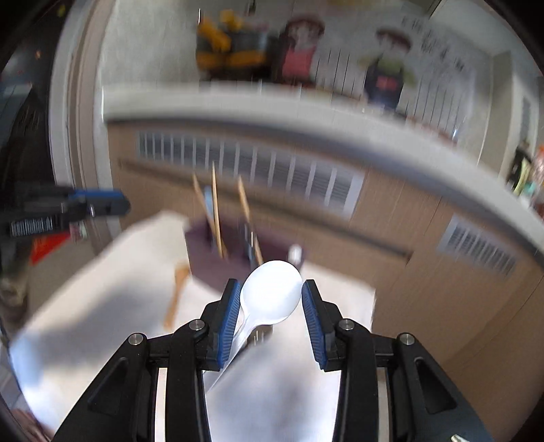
Q: I want to know how far pixel <126, 220> is from the camera.
Options: 31.6 cm | 68.6 cm
A: 68.6 cm
Q: From where this photo was taken, how far away is pixel <331, 375>?
Options: 12.5 cm | 17.5 cm | 24.6 cm
A: 24.6 cm
Q: Give me the direct distance from pixel <426, 329> to pixel <335, 356>.
Options: 58.1 cm | 113.4 cm
A: 58.1 cm
Q: What's the distance from my viewpoint to pixel <138, 325>?
Options: 10.8 cm | 17.0 cm | 42.3 cm | 26.9 cm
A: 26.9 cm
Q: What's the length of the vector from pixel <121, 220> to pixel <160, 231>?
Options: 41.6 cm | 26.6 cm
A: 41.6 cm
Q: What's the z-distance of pixel <160, 231> from the camera?
Options: 47.3 cm | 196.9 cm | 122.4 cm | 76.1 cm
A: 47.3 cm
Q: Between pixel <331, 375> and pixel <126, 220>, what's the distance?
Options: 83.2 cm | 124.1 cm | 55.8 cm | 37.4 cm
A: 83.2 cm
